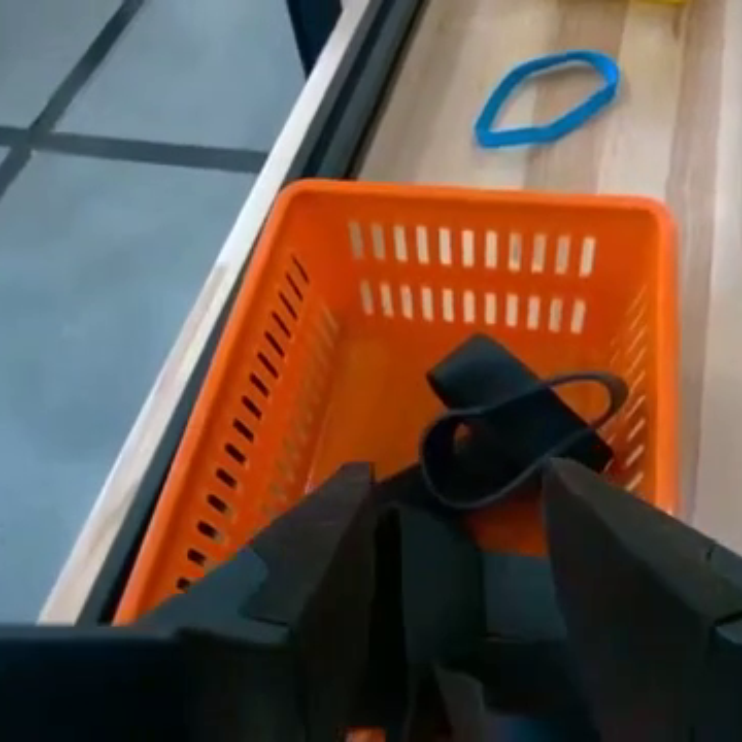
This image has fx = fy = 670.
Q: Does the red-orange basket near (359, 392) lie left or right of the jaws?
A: Left, as far as I can tell.
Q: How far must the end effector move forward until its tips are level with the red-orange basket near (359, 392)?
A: Roughly 11.4 centimetres.
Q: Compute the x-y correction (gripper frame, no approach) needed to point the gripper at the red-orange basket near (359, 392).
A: Move 2.6 centimetres left and 2.7 centimetres down.
